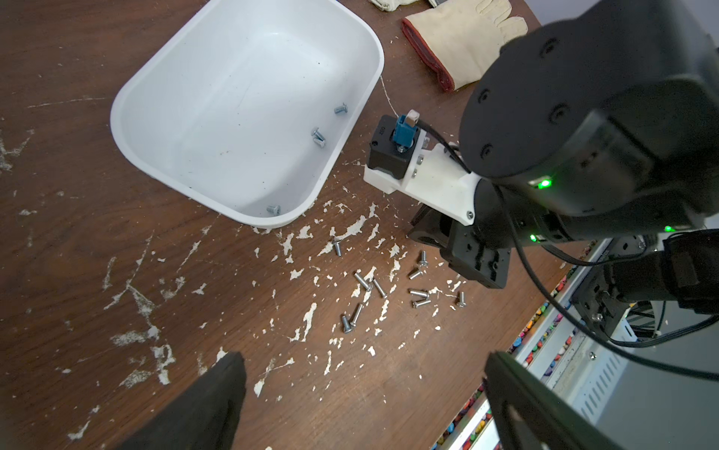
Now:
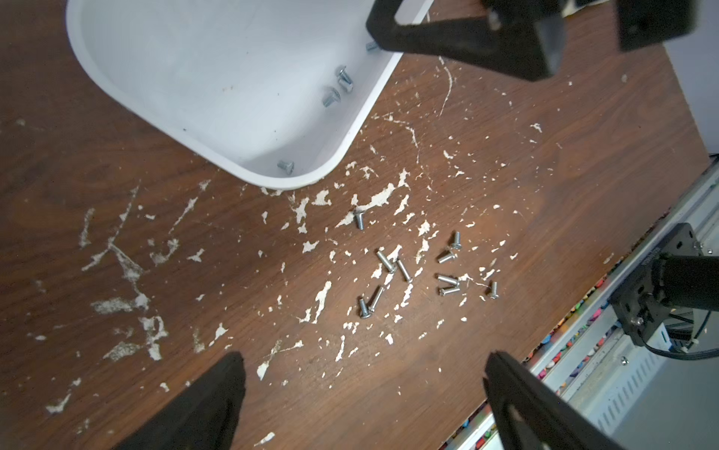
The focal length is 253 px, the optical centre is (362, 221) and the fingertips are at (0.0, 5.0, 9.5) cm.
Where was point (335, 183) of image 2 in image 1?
[315, 219]
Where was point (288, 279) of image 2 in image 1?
[279, 304]
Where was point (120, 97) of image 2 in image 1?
[142, 166]
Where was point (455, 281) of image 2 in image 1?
[426, 294]
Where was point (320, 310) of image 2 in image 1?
[308, 329]
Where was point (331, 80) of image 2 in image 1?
[307, 140]
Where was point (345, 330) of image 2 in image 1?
[331, 345]
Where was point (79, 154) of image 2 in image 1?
[105, 214]
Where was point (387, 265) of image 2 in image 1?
[364, 285]
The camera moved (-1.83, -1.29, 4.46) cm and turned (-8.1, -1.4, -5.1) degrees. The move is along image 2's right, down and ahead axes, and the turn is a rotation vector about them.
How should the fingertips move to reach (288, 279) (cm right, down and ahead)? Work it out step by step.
Same point in image 1: (279, 304)
Lens distortion: small, but non-square pixels can throw off triangulation
Depth by eye ≈ 21.0 cm
Right of the camera ≈ -6.2 cm
Down from the camera ≈ 4.5 cm
Offset = (right, down, depth) - fingertips = (-6.2, 4.5, 21.0) - (0.0, 5.0, 9.5) = (-6.2, -0.5, 11.5) cm
Would the fingertips close on that exact spot? no
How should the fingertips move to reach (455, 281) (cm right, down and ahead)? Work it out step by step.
Same point in image 1: (426, 294)
Lens distortion: small
Without the rotation = (426, 294) rotated by (8.1, 1.4, 5.1) degrees = (425, 262)
Disparity in x = 425 - 455 = -30 px
Pixels from centre = 425 - 362 = 63 px
Depth = (focal length * move right - pixels from centre * move ahead) / disparity = (253 * (-1.83) - 63 * 4.46) / (-30) = (-462.99 - 280.98) / (-30) = -743.97 / (-30) = 24.8 cm
Right of the camera ≈ 9.1 cm
Down from the camera ≈ 5.5 cm
Offset = (right, down, depth) - fingertips = (9.1, 5.5, 24.8) - (0.0, 5.0, 9.5) = (9.1, 0.5, 15.3) cm
Would the fingertips close on that exact spot? no
